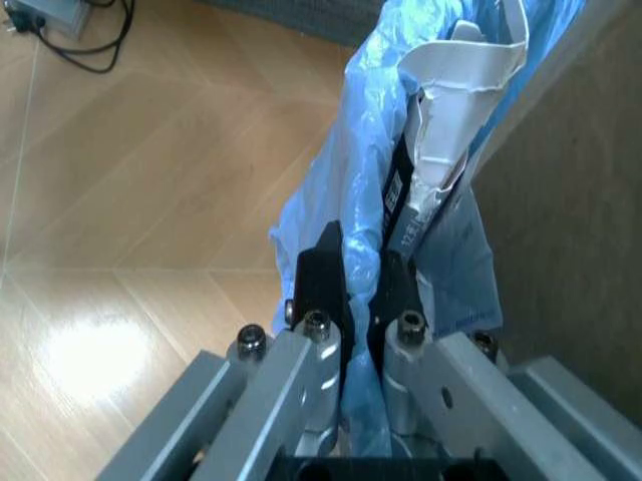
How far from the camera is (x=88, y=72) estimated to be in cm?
80.3

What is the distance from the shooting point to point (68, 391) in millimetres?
655

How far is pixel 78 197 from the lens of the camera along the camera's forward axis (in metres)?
0.74

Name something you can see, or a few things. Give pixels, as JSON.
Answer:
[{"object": "crinkled light-blue bag", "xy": [331, 191]}]

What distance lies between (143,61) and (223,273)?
47.6 centimetres

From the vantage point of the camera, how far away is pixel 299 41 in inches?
40.34

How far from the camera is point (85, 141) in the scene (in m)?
0.77

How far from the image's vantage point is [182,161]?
0.83 meters

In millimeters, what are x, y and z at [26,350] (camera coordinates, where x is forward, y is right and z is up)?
(650, -589, -162)

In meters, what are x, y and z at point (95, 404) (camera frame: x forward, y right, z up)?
(0.665, -0.460, -0.249)

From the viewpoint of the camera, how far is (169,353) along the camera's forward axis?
2.384 ft

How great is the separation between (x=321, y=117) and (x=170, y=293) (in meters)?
0.57

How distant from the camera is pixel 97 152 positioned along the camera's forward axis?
2.532 feet

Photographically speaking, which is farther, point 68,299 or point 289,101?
point 289,101

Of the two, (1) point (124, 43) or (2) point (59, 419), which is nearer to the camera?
(2) point (59, 419)

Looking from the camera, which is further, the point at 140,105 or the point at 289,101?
the point at 289,101

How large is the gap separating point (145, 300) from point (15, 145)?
38.6cm

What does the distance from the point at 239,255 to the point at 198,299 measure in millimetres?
127
